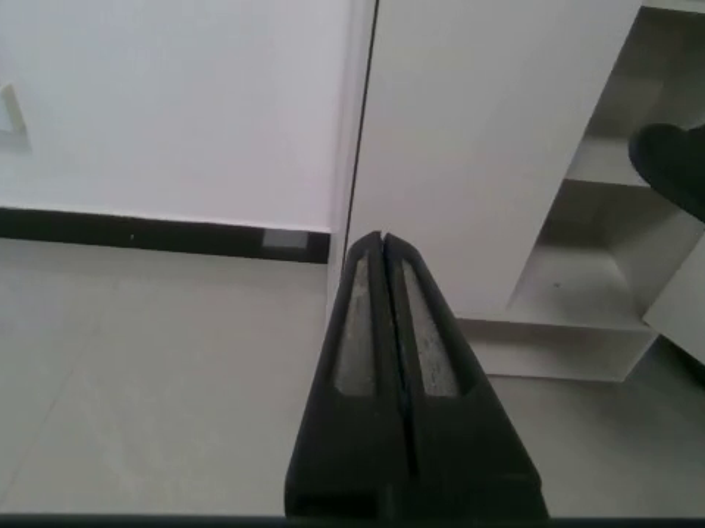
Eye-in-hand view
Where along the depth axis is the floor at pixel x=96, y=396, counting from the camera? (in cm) 61.4 cm.
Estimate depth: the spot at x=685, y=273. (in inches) 23.4 in.
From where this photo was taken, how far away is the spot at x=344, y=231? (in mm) 546 mm.
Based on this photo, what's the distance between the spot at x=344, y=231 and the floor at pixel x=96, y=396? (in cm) 40.0 cm.
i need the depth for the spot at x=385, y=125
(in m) 0.462 m.
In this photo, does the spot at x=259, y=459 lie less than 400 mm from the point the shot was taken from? No.
